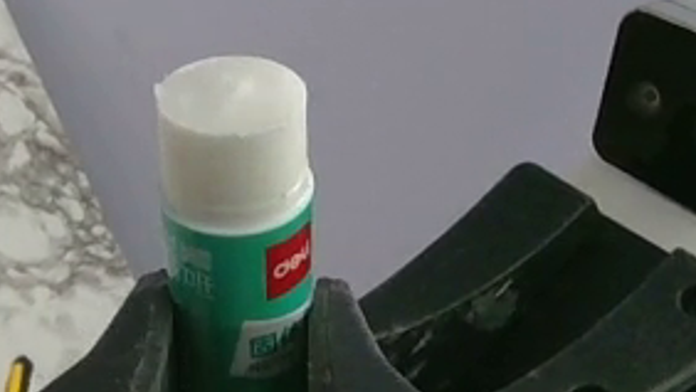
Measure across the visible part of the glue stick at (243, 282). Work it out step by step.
True size ≈ 1.8 cm
Edge pixels: (171, 287), (311, 278)
Size in pixels = sqrt((311 - 171)^2 + (287 - 278)^2) = 140 px
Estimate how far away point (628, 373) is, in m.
0.176
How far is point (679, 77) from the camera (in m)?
0.219
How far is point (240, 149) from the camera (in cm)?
10.8
